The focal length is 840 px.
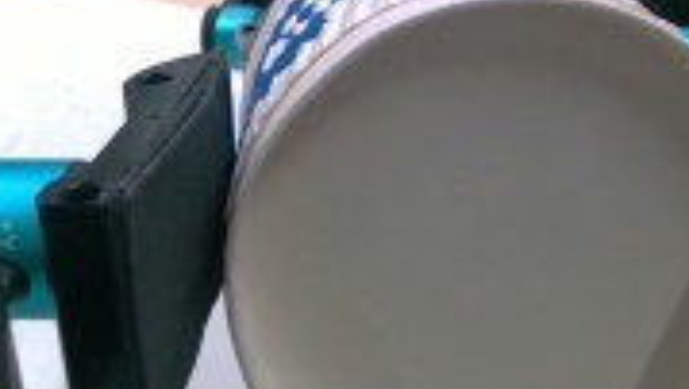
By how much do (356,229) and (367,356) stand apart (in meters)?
0.014

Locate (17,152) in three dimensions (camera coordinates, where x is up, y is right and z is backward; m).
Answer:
(0.019, -0.136, -0.359)

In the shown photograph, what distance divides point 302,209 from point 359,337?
15mm

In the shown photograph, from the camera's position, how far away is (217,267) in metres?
0.094

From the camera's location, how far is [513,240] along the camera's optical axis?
84 mm

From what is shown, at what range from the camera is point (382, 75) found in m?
0.079

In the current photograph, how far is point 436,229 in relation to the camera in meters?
0.084

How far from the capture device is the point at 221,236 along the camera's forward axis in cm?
9.5

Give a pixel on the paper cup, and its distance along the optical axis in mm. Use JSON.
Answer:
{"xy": [498, 259], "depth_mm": 85}

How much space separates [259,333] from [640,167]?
4.2 cm

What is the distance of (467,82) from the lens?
0.259 feet

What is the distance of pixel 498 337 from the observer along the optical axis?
0.288ft

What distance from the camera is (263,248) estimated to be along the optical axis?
84 millimetres

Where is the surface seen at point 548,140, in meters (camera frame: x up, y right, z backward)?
(0.005, 0.020, -0.081)

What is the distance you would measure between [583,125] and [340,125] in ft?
0.078
